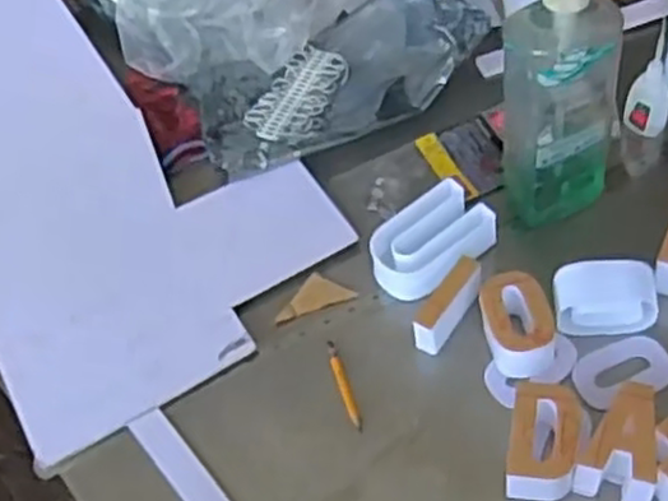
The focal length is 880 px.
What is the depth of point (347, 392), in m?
0.75
